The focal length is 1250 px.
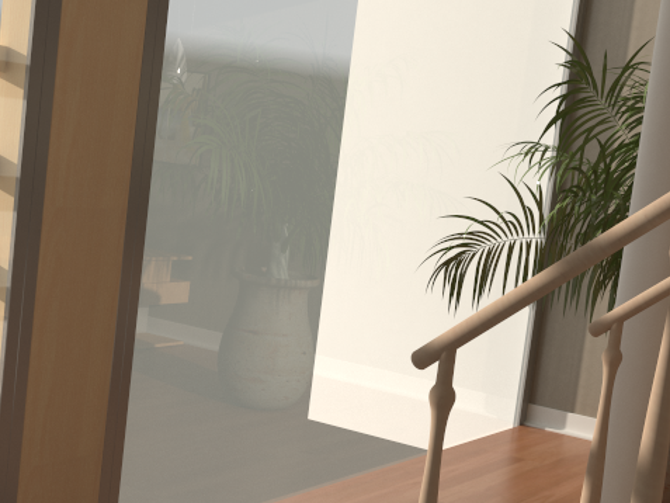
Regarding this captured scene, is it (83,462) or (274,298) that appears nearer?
(83,462)

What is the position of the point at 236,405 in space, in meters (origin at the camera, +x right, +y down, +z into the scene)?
(-0.37, 0.58, 4.73)

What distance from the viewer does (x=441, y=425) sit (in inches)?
91.6

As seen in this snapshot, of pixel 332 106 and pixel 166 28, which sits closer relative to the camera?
pixel 166 28

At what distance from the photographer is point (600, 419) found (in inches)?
123

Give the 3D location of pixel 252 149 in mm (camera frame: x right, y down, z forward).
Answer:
(-299, -368, 4573)

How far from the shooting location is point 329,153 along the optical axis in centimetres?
500

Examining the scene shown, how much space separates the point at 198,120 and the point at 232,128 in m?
0.19

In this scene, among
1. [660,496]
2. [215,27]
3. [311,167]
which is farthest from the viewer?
[311,167]

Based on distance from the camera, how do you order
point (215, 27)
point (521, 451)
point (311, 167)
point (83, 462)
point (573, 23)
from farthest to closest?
point (573, 23) > point (521, 451) > point (311, 167) > point (215, 27) > point (83, 462)

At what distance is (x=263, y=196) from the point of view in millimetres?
4672

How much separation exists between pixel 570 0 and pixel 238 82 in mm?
2934

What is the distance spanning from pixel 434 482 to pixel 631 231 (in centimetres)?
61

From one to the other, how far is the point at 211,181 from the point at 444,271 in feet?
5.17

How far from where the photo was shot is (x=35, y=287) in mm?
3758

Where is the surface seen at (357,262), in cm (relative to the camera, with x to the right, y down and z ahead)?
(10, 5, 531)

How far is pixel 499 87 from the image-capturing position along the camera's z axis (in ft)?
20.3

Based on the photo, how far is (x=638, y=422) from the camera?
3329 millimetres

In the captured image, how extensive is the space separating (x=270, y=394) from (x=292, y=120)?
1071 mm

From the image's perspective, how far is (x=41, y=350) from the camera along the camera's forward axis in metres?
3.82

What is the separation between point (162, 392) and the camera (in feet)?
14.3

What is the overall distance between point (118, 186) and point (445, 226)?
2292 millimetres

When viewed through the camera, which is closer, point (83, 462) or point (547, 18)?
point (83, 462)
